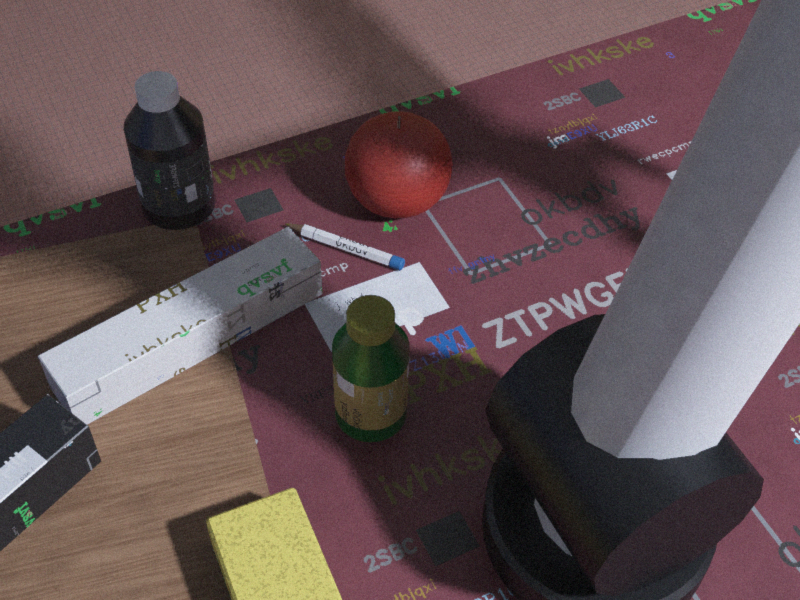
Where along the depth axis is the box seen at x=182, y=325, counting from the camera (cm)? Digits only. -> 75.5
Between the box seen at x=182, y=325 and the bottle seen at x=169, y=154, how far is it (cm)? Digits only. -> 13.3
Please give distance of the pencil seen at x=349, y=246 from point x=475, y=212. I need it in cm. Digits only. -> 10.9
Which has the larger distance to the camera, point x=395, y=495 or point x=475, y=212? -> point x=475, y=212
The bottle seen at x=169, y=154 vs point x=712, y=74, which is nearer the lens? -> bottle seen at x=169, y=154
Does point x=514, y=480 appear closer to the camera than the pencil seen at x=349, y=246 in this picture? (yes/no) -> Yes.
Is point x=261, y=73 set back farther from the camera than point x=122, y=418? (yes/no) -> Yes.
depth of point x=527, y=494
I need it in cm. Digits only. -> 68.3
